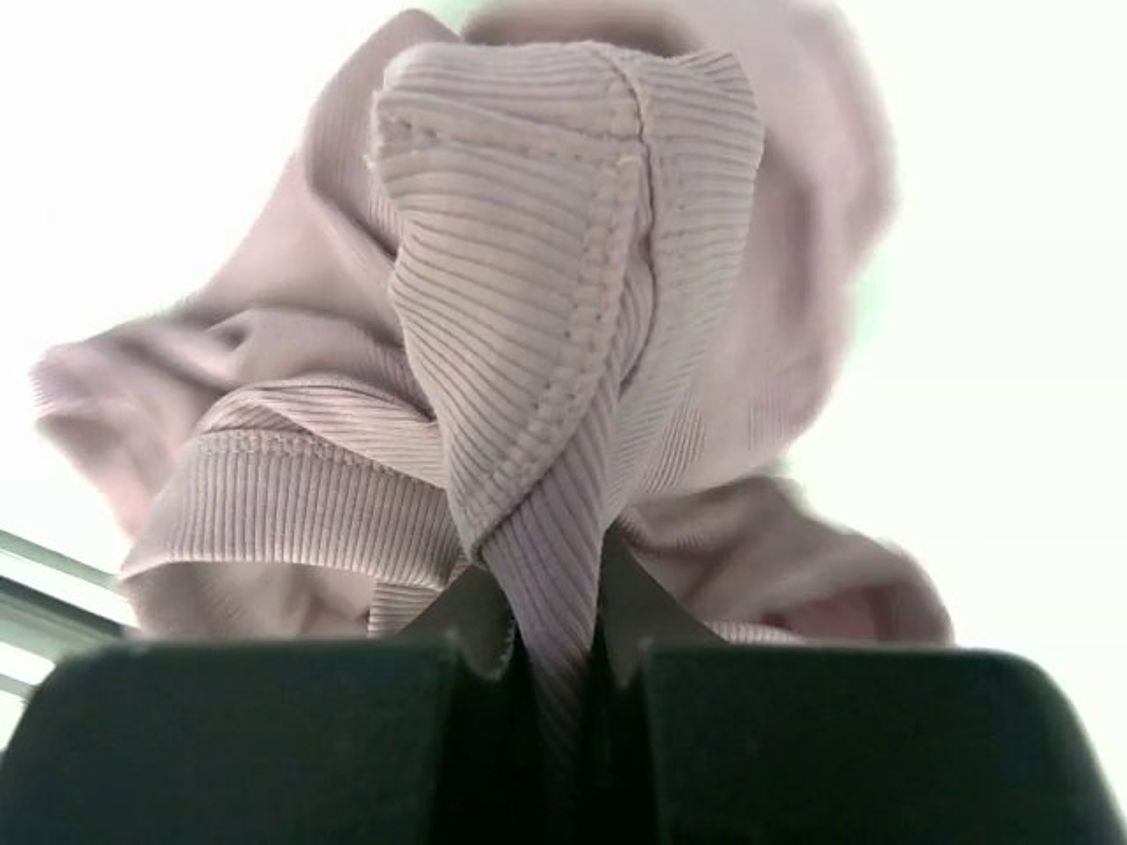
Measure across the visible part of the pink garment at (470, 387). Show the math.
Real size ≈ 22.8 cm
Endpoints: (57, 442), (846, 338)
Size in pixels = √((846 − 57)² + (442 − 338)²) = 796 px
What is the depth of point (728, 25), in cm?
17.8
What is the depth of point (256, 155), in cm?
19.1
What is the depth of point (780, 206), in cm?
18.1
